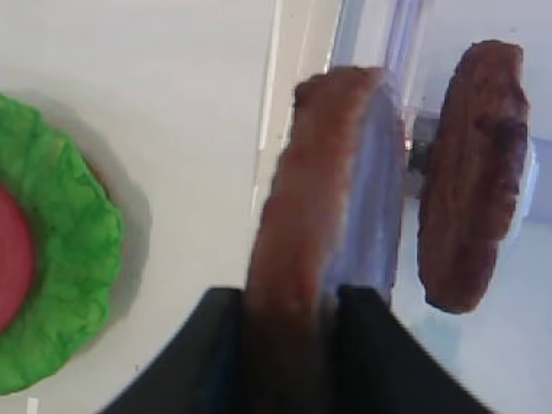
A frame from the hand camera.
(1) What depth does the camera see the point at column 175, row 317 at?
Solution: The depth is 30.7 cm.
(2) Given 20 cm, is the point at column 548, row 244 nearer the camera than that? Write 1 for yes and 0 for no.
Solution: 0
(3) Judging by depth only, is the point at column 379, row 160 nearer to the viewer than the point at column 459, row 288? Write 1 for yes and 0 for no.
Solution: 1
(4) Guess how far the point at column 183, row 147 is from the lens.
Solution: It's 29.4 cm away.
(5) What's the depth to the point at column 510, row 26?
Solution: I'd estimate 27.7 cm.
